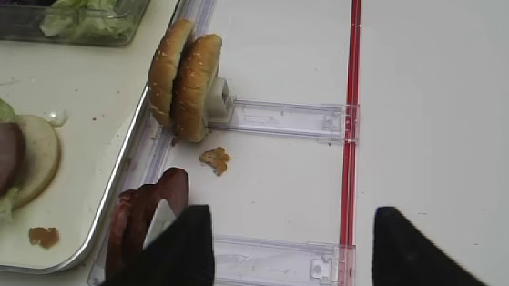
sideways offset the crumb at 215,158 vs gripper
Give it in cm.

The lateral shift required before the jaws line up with the crumb at 215,158 is 6.5 cm left.

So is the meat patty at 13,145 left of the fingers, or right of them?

With the gripper as reference, the meat patty at 13,145 sits to the left.

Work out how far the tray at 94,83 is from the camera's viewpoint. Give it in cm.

The tray at 94,83 has a depth from the camera of 42.8 cm.

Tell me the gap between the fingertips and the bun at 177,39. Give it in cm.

The separation between the fingertips and the bun at 177,39 measures 24.5 cm.

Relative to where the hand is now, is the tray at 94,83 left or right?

To reach the tray at 94,83, the hand has to go left.

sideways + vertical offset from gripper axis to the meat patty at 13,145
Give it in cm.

Aligning the claw with the meat patty at 13,145 in the gripper frame takes 21.2 cm left and 7.1 cm down.

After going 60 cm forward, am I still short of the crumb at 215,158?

No.

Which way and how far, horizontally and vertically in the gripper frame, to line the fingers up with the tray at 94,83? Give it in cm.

To center the tray at 94,83 on the tool axis, the gripper moves 18.9 cm left and 5.3 cm down.

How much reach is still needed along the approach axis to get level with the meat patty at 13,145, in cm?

Measured along the approach axis, the fingertips are short of the meat patty at 13,145 by 21.3 cm.

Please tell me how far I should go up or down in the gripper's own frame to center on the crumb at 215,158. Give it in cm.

The up/down offset of the crumb at 215,158 from the tool axis, in the gripper's own frame, is 9.8 cm down.

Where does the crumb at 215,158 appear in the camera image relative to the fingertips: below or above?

The crumb at 215,158 appears above the fingertips in the camera image.

